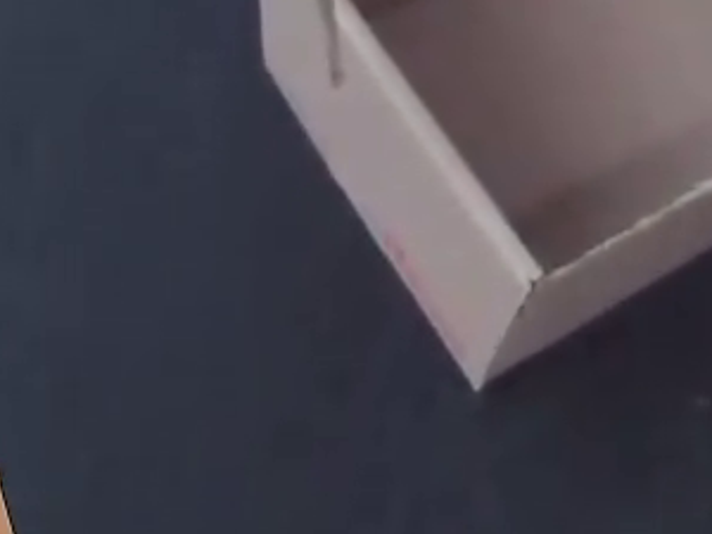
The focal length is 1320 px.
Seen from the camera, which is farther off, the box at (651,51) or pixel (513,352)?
The box at (651,51) is farther.
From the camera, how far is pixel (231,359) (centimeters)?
That's 38.1cm.
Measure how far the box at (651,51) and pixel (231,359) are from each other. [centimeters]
Around 17.2cm.
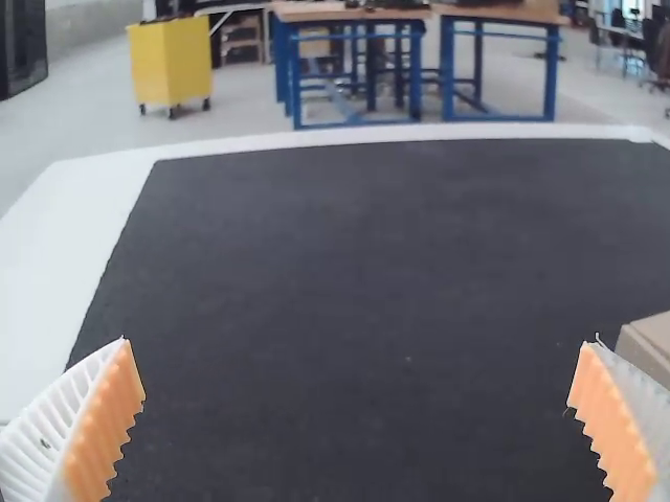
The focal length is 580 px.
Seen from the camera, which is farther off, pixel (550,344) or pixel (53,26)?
Pixel (53,26) is farther.
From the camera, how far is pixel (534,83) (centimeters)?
That's 516.5cm.
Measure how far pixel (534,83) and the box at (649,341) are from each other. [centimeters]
Around 540.0cm.
